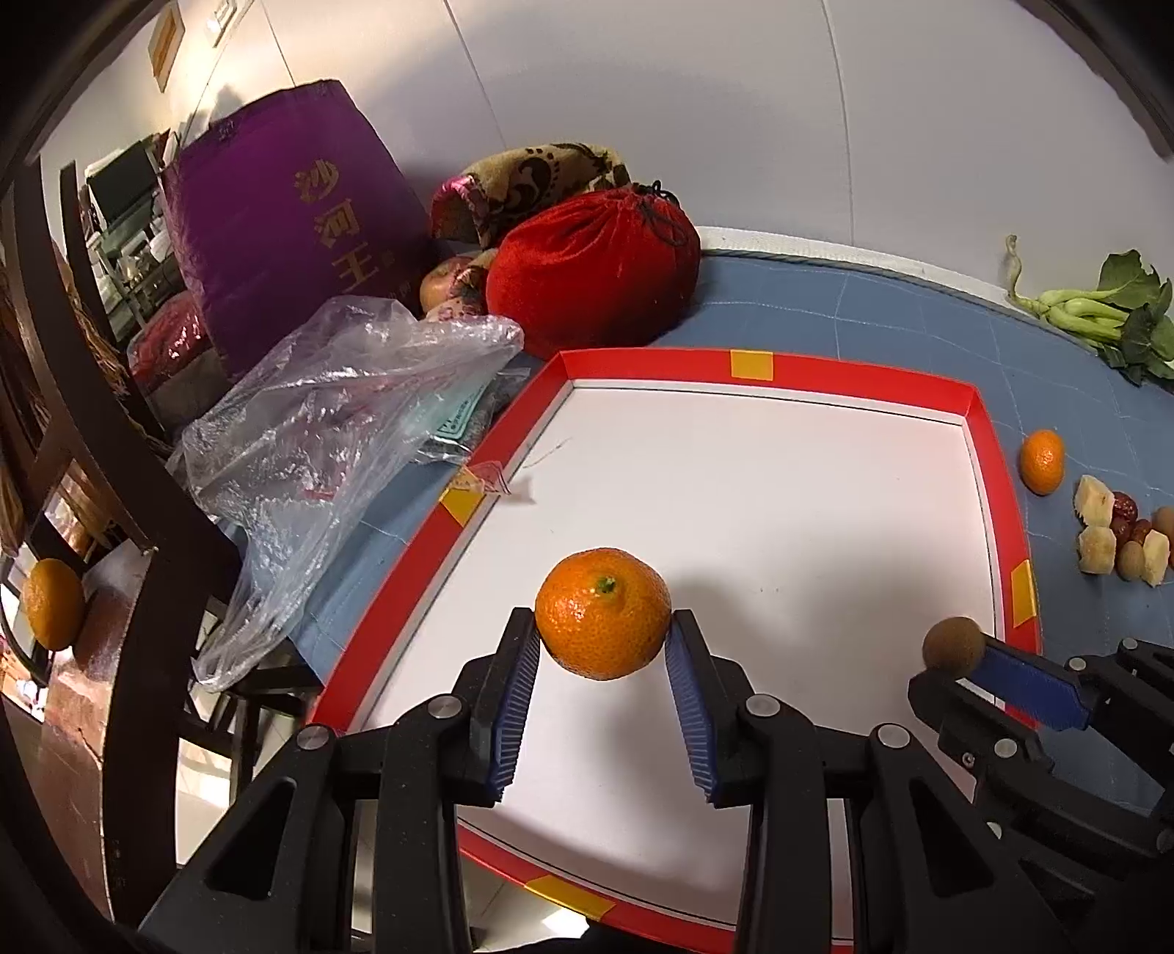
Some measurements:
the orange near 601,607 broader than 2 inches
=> No.
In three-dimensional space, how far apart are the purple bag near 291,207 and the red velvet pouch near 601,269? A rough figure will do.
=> Around 11 inches, point to point.
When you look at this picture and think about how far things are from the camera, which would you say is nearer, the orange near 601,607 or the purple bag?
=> The orange is closer.
